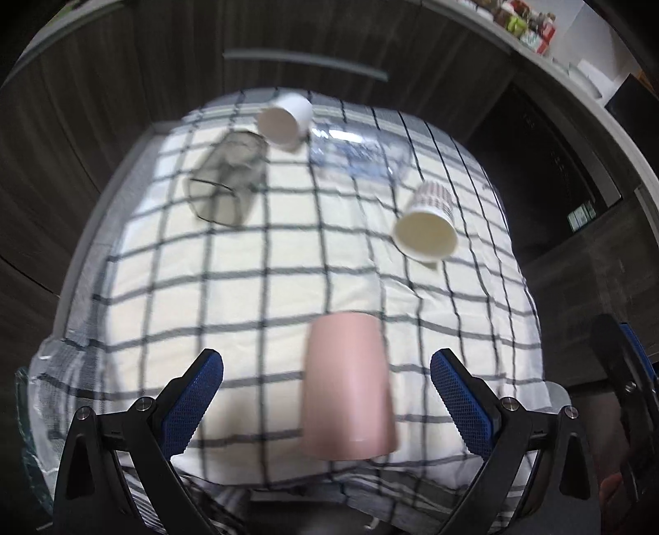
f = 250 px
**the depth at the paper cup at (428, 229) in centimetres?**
24.7 centimeters

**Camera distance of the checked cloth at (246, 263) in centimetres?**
24.2 centimeters

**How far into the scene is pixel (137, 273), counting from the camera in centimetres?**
21.0 centimeters

